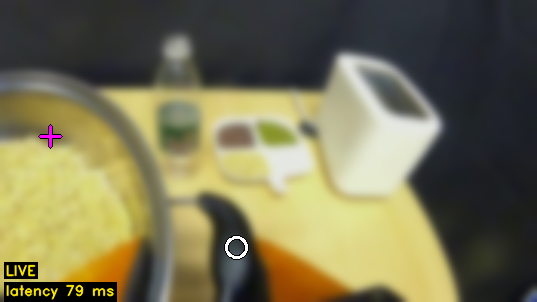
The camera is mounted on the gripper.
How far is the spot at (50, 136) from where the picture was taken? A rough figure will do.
0.17 metres
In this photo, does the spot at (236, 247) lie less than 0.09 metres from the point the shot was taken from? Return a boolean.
False
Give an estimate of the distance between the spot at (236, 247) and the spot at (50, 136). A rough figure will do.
0.16 metres
